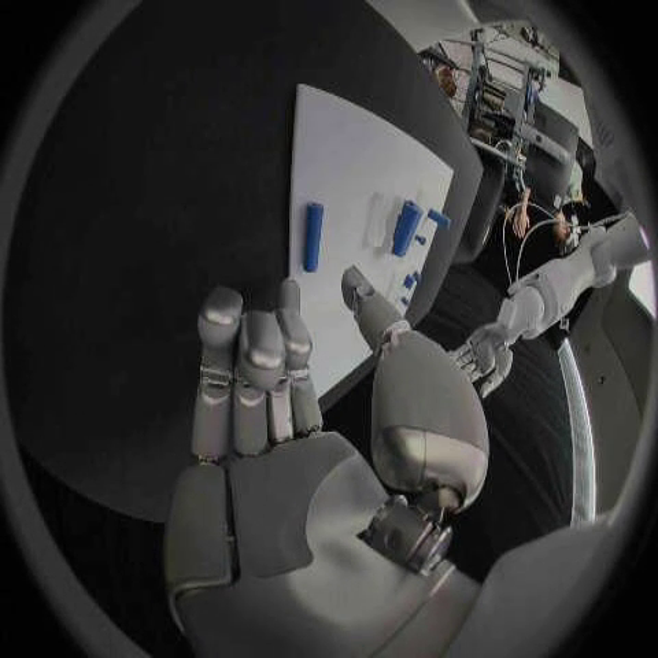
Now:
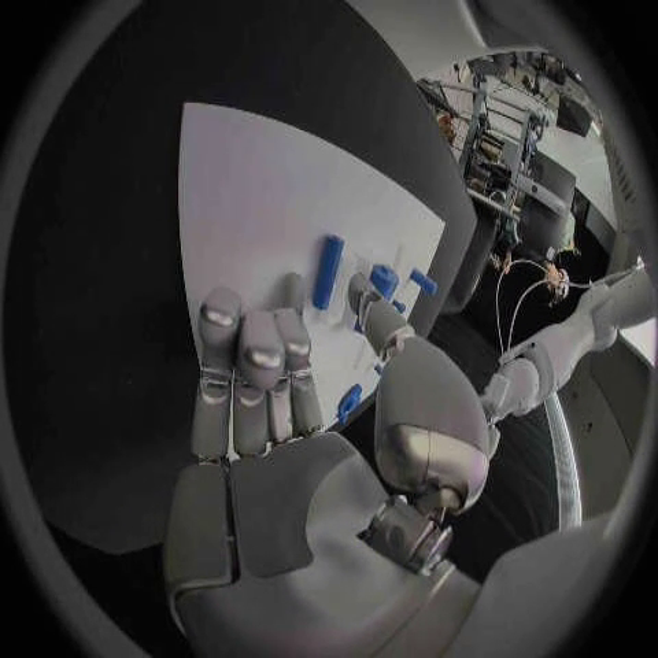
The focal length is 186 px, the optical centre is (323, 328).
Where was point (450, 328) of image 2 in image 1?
[462, 277]
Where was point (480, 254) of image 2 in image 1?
[489, 202]
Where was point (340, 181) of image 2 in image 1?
[380, 139]
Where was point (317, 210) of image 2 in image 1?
[367, 158]
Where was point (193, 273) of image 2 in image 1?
[294, 196]
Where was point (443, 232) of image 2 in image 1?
[452, 178]
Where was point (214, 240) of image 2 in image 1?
[309, 174]
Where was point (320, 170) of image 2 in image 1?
[369, 131]
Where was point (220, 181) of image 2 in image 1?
[315, 135]
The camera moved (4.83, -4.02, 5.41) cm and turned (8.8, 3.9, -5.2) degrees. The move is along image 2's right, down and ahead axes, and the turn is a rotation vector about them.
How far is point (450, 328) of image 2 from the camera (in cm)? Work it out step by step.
Match in image 1: (462, 277)
Lens distortion: too large to triangulate
Estimated depth ≈ 197.6 cm
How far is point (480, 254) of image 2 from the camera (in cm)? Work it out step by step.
Match in image 1: (489, 202)
Lens distortion: too large to triangulate
Estimated depth ≈ 95.1 cm
